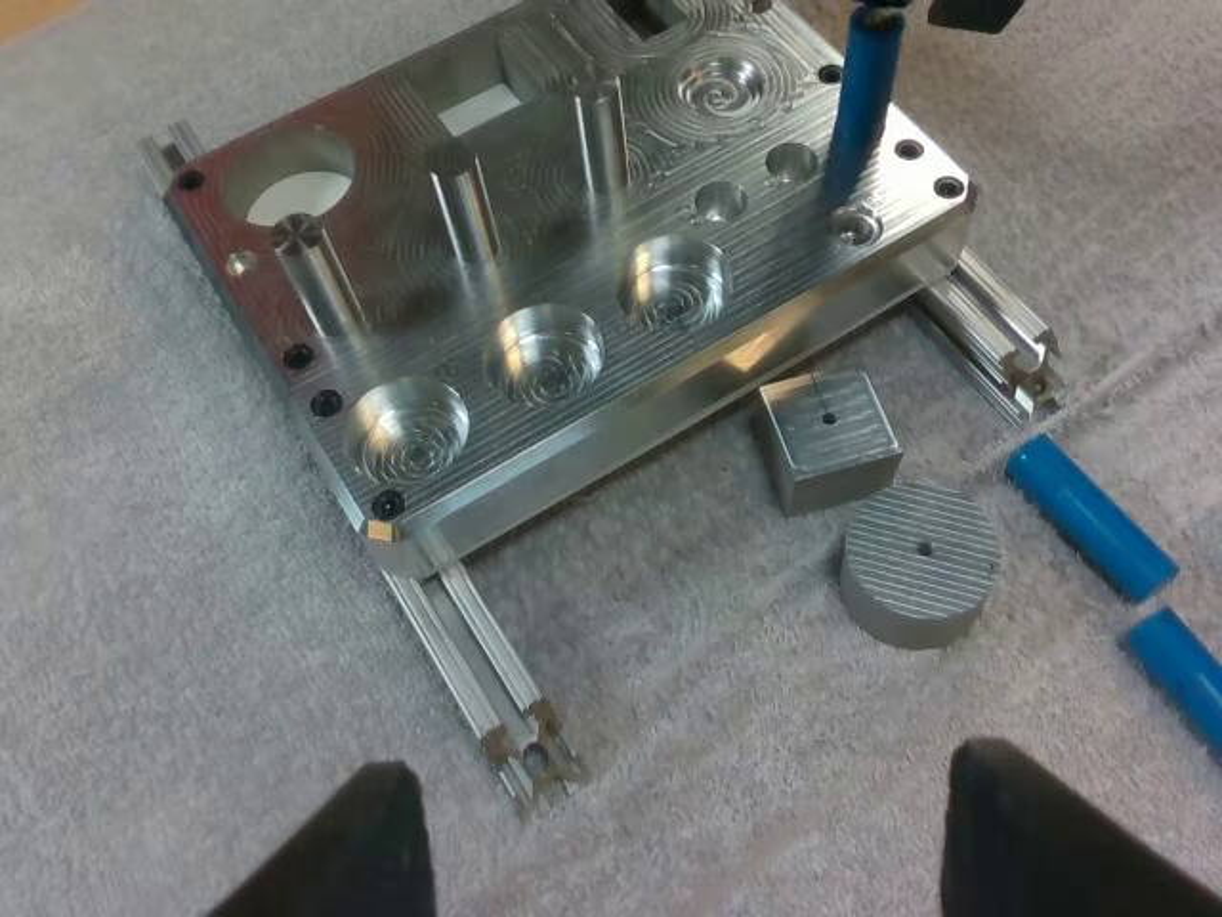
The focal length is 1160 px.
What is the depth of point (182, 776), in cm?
38.6
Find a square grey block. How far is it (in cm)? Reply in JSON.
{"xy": [833, 449], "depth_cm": 39.6}
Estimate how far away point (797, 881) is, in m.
0.358
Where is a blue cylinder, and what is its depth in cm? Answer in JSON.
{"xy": [1093, 524], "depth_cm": 39.2}
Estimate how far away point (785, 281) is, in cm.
39.5
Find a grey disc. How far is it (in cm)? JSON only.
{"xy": [923, 553], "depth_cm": 37.7}
